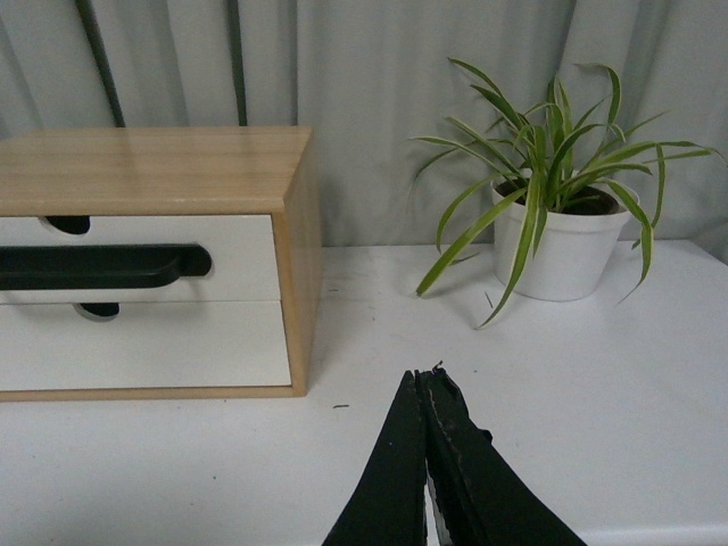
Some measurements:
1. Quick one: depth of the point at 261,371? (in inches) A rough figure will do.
17 in
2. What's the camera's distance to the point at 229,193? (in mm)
345 mm
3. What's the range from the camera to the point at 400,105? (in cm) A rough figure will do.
59 cm
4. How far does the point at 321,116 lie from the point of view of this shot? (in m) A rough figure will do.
0.60 m
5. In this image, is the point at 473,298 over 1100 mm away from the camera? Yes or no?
no
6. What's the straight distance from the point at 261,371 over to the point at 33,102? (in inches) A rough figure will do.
18 in
